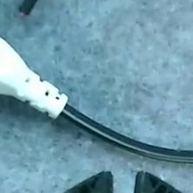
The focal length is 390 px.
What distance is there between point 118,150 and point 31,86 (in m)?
0.038

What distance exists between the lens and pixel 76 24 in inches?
5.30

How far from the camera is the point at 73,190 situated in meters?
0.114

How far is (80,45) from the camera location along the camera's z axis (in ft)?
0.444

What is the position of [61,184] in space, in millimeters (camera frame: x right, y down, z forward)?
(-12, 31, 141)

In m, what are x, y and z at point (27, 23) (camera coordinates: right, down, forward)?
(-0.023, -0.024, 0.135)

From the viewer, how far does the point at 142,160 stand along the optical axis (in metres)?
0.139

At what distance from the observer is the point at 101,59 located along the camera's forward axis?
5.33 inches

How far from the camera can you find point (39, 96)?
12.6cm

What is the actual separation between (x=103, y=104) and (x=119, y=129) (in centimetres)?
1.1

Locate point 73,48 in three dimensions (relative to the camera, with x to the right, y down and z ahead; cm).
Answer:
(-0.8, -1.6, 13.5)

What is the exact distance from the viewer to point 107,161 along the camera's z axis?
0.459 feet

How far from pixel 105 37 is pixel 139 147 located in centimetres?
3.9

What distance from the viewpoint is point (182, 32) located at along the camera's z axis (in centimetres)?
13.3

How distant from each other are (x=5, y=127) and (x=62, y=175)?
2.6 cm

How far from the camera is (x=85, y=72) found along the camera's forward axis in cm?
13.6
